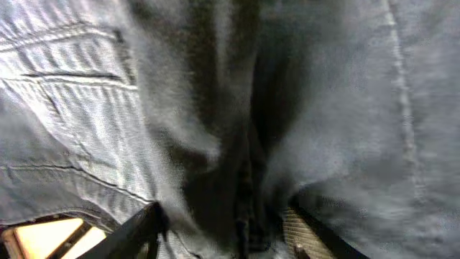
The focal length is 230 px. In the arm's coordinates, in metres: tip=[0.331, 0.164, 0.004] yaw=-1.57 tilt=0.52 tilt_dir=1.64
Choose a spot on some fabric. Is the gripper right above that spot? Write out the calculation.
Fabric: at (177, 100)
Going straight down, the gripper lands at: (227, 214)
Offset right in the image ≈ -0.011 m
Offset up in the image ≈ 0.050 m
Image right, in the arm's axes = (cos(yaw), sin(yaw)) = (cos(-1.57), sin(-1.57)) = (0.001, -1.000)
Image up, in the arm's axes = (-sin(yaw), cos(yaw)) = (1.000, 0.001)
Move = offset right · image right + offset up · image up = -0.011 · (0.001, -1.000) + 0.050 · (1.000, 0.001) = (0.050, 0.011) m
Target = tip + move = (0.331, 0.164) + (0.050, 0.011) = (0.381, 0.175) m
Distance to move = √(0.050² + 0.011²) = 0.051 m
Lined up (within 0.02 m)? 0.051 ≥ 0.02, so no
